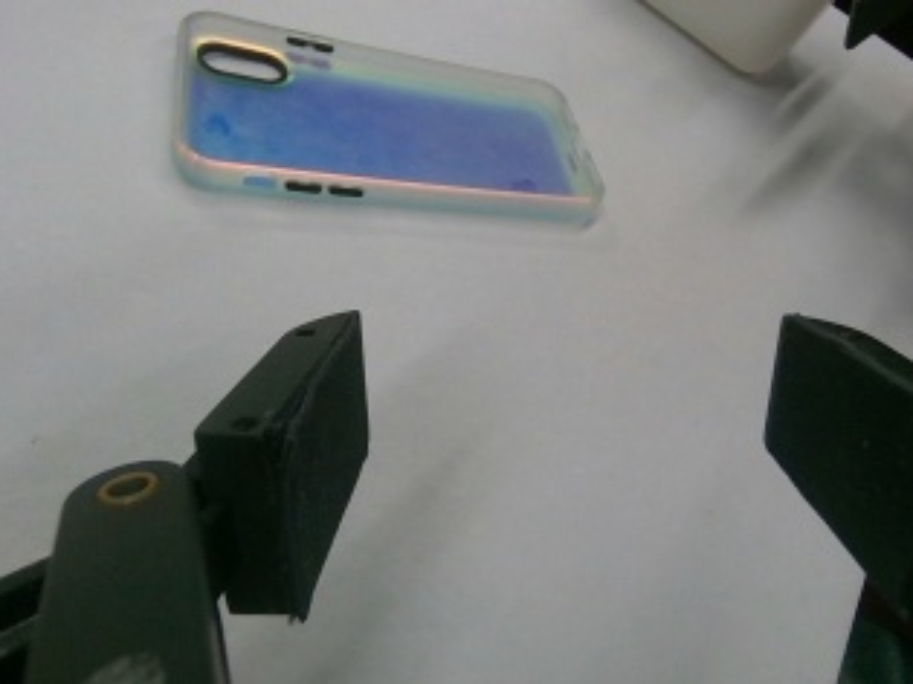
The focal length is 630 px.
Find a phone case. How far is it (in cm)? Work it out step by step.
Pixel: (317, 120)
Opposite edges: (178, 96), (583, 146)
Apparent size = sqrt((583 - 178)**2 + (146 - 96)**2) = 408 px
Physical size ~ 15.2 cm
Distance = focal length * physical size / apparent size = 630 * 15.2 / 408 = 23.5 cm
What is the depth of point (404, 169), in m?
0.22
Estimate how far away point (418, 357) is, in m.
0.18
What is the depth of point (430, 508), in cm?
16.0
